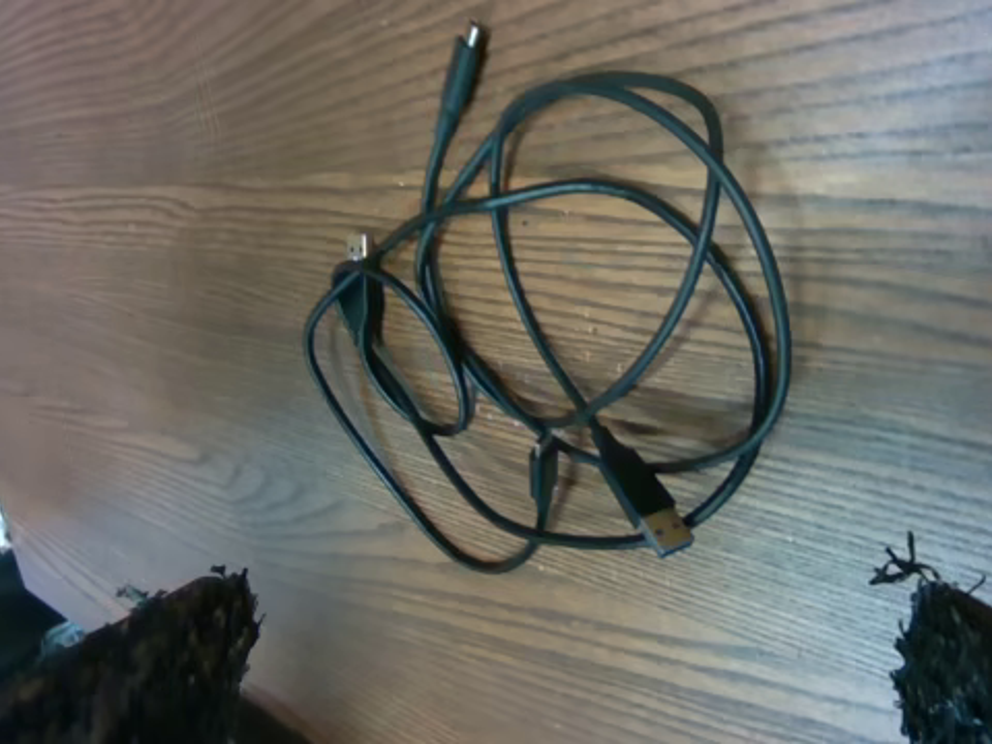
jaw tip to the plug located at column 643, row 497 distance (inches): 4
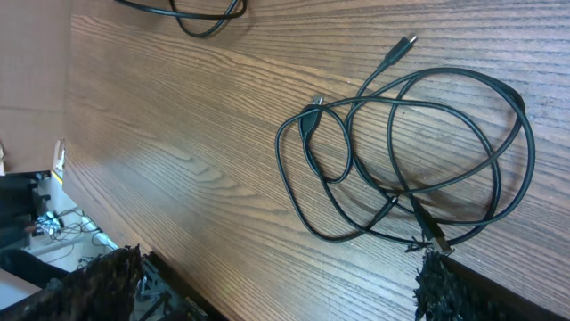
jaw tip to the small plug located at column 432, row 231 distance (inches): 7
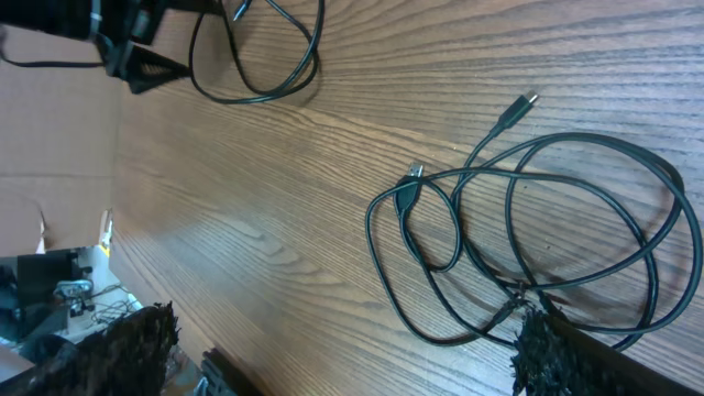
jaw tip to the small plug located at column 407, row 196 distance (inches): 9
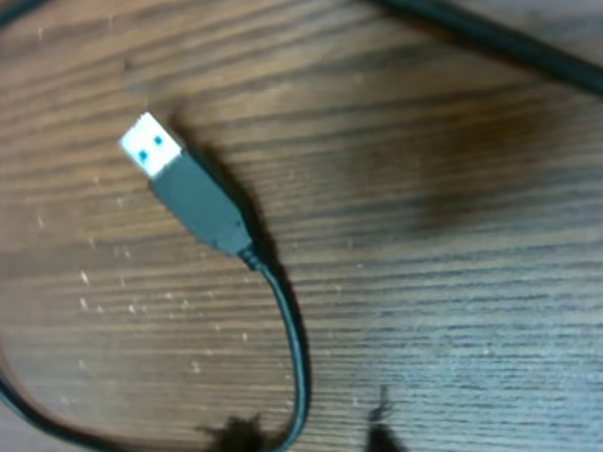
jaw tip to the USB plug located at column 206, row 203 distance (inches): 3
